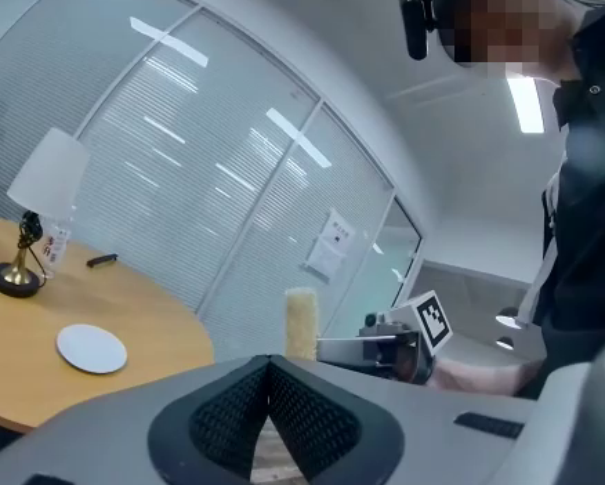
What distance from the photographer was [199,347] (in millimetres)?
582

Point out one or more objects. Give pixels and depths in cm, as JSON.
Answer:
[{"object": "plate", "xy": [93, 348], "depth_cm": 27.1}]

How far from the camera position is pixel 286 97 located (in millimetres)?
1332

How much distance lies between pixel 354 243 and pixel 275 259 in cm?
77.5

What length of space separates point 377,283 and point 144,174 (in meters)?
2.21

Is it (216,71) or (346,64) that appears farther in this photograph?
(346,64)

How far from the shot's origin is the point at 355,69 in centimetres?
171.7

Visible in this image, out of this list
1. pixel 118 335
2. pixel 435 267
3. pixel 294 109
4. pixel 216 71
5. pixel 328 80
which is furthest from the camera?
pixel 435 267

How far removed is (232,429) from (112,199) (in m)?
1.26

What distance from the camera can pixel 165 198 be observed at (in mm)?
978

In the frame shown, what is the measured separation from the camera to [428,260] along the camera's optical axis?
8.679 feet

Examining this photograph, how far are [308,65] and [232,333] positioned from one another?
2135 mm

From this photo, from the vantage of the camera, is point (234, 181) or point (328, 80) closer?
point (234, 181)

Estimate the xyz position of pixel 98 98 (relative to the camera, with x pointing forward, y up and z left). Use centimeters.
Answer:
(67.2, 81.7, 105.8)

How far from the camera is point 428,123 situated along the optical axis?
207.1cm

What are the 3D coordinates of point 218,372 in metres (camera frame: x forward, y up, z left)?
(0.082, -0.062, 0.037)

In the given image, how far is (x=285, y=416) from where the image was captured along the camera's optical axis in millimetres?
83

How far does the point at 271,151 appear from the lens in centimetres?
131.2
